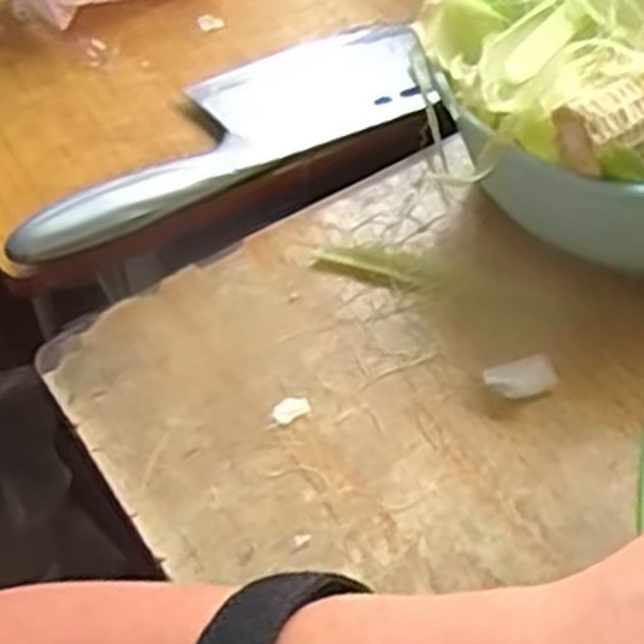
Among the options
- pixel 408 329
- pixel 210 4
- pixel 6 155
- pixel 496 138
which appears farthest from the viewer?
pixel 210 4

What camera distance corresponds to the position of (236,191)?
465 millimetres

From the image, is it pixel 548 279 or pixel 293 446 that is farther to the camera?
pixel 548 279

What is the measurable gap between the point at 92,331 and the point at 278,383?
0.273 ft

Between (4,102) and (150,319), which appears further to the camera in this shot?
(4,102)

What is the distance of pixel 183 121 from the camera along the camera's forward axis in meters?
0.496

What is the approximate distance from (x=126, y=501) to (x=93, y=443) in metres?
0.030

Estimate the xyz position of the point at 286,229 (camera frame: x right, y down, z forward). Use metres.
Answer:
(-0.016, -0.042, 0.468)

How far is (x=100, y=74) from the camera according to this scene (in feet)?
1.691

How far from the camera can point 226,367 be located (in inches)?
16.46

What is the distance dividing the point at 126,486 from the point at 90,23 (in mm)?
262

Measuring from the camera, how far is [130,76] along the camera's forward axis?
0.517 meters

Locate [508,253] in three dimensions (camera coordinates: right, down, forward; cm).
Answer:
(8.4, -3.1, 45.0)

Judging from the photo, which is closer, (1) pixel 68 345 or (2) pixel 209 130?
(1) pixel 68 345

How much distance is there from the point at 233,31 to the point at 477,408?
0.261 meters

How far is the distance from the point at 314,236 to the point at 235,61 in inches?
4.76

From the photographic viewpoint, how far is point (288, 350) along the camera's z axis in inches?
16.65

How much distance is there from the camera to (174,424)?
399 millimetres

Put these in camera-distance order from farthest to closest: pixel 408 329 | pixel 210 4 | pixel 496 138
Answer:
pixel 210 4 → pixel 408 329 → pixel 496 138

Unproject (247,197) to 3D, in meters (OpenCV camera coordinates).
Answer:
(-0.034, -0.058, 0.470)

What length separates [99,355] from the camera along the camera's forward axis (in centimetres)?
42.4

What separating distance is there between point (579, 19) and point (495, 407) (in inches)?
6.26

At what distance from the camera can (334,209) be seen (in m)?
0.474
